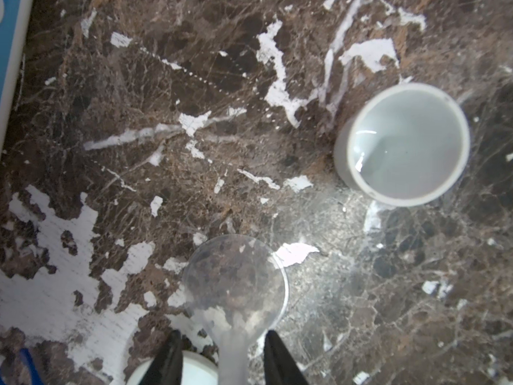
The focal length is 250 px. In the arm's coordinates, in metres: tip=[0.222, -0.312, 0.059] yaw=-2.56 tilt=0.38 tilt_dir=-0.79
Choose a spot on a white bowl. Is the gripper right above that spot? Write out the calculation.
White bowl: pixel (198, 383)
Where the gripper would land: (226, 286)
Error right in the image: about -0.014 m
Error up in the image: about -0.045 m
Image right, in the arm's axes = (cos(yaw), sin(yaw)) = (cos(-2.56), sin(-2.56)) = (-0.836, -0.549)
Image up, in the arm's axes = (-sin(yaw), cos(yaw)) = (0.549, -0.836)
Move = error right * image right + error up * image up = -0.014 * (-0.836, -0.549) + (-0.045) * (0.549, -0.836) = (-0.013, 0.045) m
Goal = tip + move = (0.222, -0.312) + (-0.013, 0.045) = (0.209, -0.267) m
Distance to move = sqrt((-0.013)^2 + 0.045^2) = 0.047 m
Lined up (within 0.02 m)? 0.047 >= 0.02, so no
